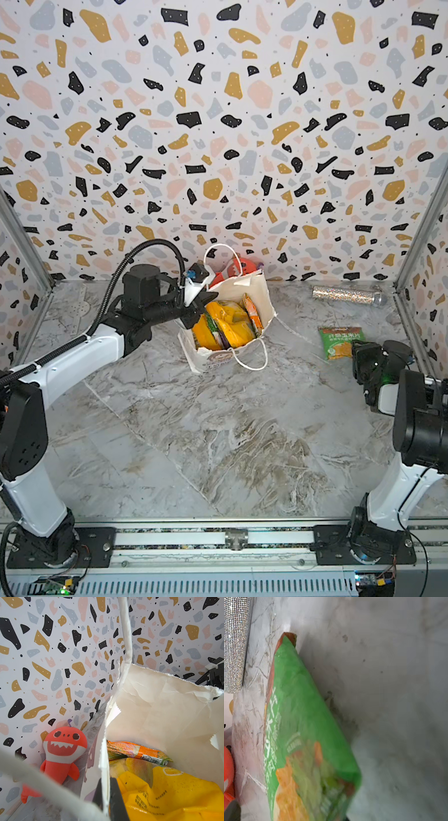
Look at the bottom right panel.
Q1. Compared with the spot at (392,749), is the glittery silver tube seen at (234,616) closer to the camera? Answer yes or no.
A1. no

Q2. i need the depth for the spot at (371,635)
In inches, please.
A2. 4.4

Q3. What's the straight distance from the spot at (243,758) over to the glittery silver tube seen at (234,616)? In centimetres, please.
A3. 24.7

